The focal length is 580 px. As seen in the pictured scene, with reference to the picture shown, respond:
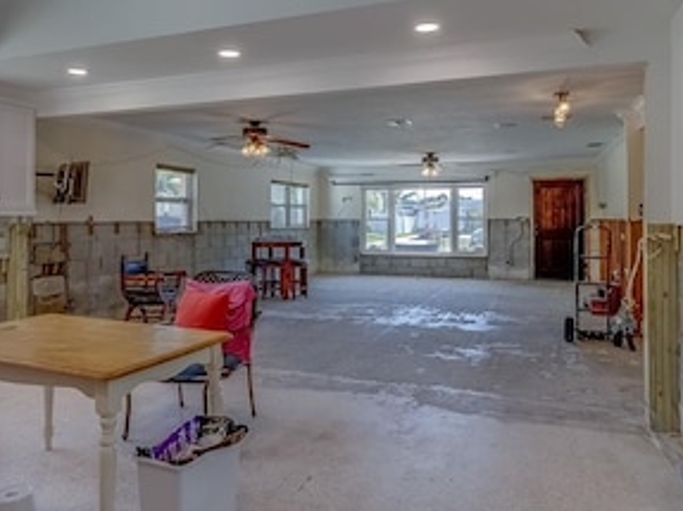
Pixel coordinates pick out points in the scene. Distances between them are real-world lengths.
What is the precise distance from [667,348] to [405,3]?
8.39 feet

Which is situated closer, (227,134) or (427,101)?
(427,101)

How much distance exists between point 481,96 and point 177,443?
4.21 meters

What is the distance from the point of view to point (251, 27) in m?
3.49

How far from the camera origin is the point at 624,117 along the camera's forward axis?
20.3ft

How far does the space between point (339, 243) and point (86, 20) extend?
9.73m

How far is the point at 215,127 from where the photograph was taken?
7.11 m

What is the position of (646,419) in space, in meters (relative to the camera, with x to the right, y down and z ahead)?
(1.85, 0.98, 3.77)

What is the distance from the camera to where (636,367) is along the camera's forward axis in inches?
201

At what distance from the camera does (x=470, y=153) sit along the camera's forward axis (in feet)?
32.9

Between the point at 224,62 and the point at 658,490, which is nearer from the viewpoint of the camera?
the point at 658,490

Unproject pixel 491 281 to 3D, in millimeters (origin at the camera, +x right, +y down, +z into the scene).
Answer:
(2906, 436, 11672)

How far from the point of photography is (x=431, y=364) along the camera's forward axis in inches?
205

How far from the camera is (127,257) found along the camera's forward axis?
6.96 m

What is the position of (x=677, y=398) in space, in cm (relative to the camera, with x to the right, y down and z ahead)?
(196, 81, 362)

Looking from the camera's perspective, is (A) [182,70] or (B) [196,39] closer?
(B) [196,39]

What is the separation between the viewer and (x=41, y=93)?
17.4 ft

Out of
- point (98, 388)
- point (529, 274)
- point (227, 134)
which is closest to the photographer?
point (98, 388)

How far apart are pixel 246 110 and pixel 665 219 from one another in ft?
12.5

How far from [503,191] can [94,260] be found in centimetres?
834

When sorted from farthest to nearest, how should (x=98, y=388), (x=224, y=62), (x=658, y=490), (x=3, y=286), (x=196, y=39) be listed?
(x=3, y=286) → (x=224, y=62) → (x=196, y=39) → (x=658, y=490) → (x=98, y=388)

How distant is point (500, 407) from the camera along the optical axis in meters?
4.07

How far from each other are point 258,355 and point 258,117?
8.62 ft
